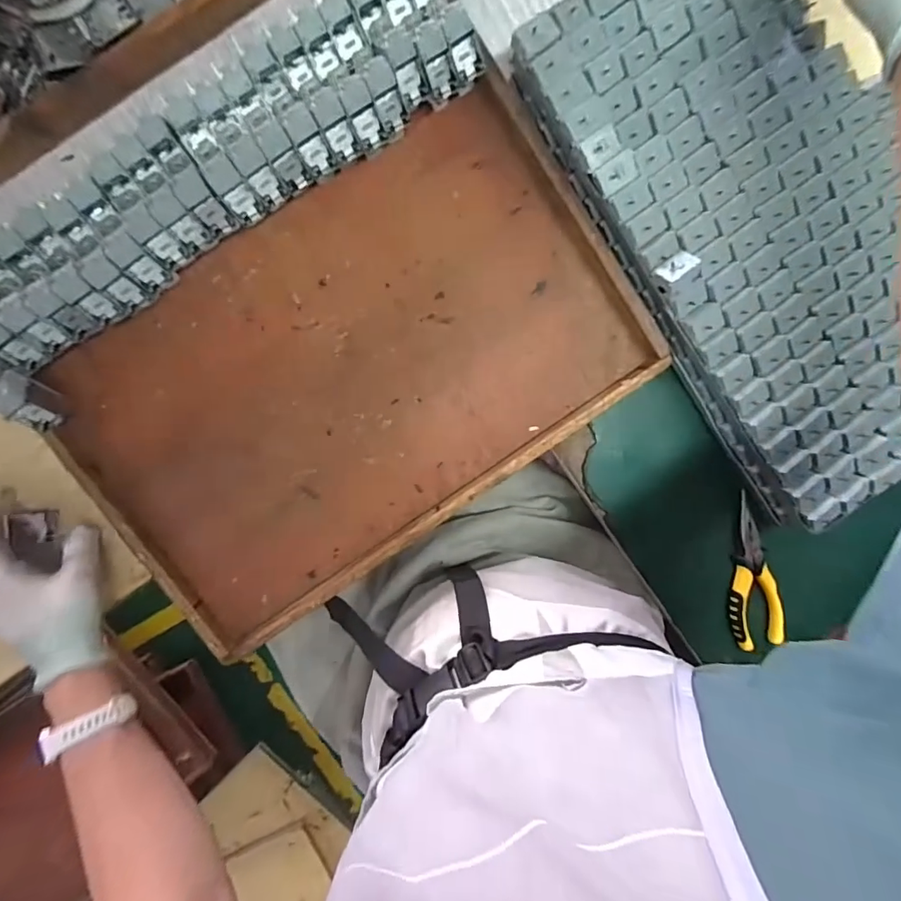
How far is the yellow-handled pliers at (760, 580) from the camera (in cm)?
47.8
